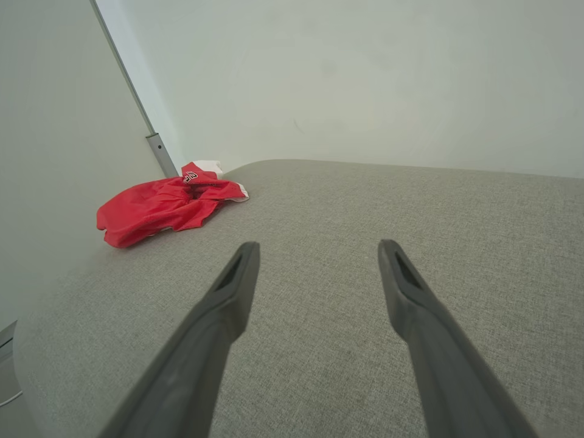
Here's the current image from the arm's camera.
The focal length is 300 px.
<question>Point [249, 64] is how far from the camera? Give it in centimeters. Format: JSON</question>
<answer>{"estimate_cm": 72.7}</answer>
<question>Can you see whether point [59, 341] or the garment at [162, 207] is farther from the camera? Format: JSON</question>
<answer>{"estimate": "garment at [162, 207]"}</answer>
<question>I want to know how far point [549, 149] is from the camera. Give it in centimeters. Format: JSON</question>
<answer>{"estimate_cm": 40.8}</answer>
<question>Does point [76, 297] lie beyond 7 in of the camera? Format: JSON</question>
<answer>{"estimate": true}</answer>
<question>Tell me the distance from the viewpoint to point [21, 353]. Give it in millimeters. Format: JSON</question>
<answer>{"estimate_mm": 327}</answer>
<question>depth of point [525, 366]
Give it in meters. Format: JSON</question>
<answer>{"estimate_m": 0.145}</answer>
